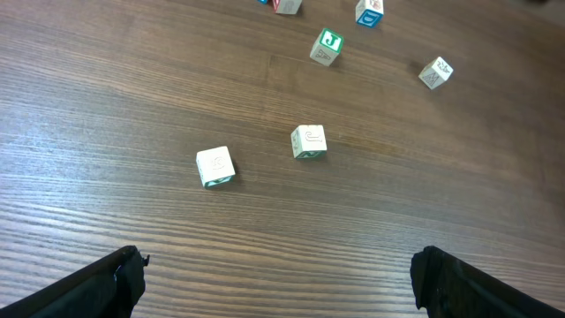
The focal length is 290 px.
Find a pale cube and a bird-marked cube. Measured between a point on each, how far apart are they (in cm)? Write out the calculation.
Pale cube: at (365, 13), depth ≈ 41.6 cm
Bird-marked cube: at (327, 49), depth ≈ 36.5 cm
Difference in the image plane ≈ 9.7 cm
Depth difference = 41.6 − 36.5 = 5.1 cm
Straight-line distance = √(difference in the image plane² + depth difference²) = √(9.7² + 5.1²) = 11.0 cm
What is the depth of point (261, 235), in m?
0.30
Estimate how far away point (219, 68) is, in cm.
33.8
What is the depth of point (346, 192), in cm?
34.4
